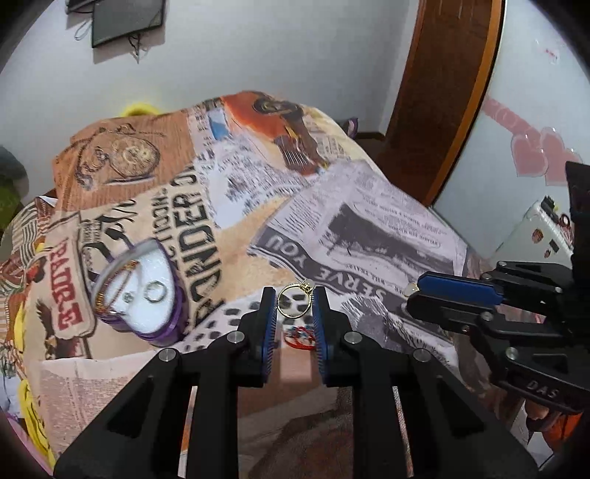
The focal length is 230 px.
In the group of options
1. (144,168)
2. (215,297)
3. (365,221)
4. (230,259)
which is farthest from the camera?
(144,168)

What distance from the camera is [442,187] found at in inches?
42.27

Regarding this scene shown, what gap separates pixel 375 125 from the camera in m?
1.945

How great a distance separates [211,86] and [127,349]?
4.517ft

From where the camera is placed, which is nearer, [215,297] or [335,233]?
[215,297]

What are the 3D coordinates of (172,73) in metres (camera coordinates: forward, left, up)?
(0.857, 0.677, 0.898)

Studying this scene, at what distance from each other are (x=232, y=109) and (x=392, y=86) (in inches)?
71.31

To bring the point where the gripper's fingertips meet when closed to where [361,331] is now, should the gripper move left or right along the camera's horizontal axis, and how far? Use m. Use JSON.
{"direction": "right", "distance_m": 0.050}

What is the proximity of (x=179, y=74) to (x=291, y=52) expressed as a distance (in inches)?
27.83

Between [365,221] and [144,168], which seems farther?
[144,168]

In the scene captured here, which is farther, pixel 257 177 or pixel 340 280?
pixel 257 177

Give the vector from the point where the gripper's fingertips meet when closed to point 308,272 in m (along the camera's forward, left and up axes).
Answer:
(0.070, -0.012, 0.004)

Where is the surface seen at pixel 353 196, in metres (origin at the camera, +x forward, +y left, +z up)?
(0.314, -0.082, 0.059)

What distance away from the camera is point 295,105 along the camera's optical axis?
0.616 m

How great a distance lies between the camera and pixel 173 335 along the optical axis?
0.160 metres

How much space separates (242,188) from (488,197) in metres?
1.168

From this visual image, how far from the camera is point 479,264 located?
0.242 metres

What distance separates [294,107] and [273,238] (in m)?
0.559

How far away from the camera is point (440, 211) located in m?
1.129

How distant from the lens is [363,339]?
0.251 ft

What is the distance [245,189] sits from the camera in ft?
0.939

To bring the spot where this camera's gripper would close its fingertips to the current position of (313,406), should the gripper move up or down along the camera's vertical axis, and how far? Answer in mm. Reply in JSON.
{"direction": "down", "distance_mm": 73}

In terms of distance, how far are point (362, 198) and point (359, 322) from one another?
0.679 feet

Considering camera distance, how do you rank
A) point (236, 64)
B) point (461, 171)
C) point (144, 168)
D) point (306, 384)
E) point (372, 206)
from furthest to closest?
point (236, 64) > point (461, 171) > point (144, 168) > point (372, 206) > point (306, 384)

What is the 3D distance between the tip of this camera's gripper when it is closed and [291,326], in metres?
0.041

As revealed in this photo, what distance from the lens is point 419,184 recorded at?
63.24 inches

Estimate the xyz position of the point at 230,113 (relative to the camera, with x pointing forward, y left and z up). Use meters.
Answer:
(0.595, 0.198, 0.376)
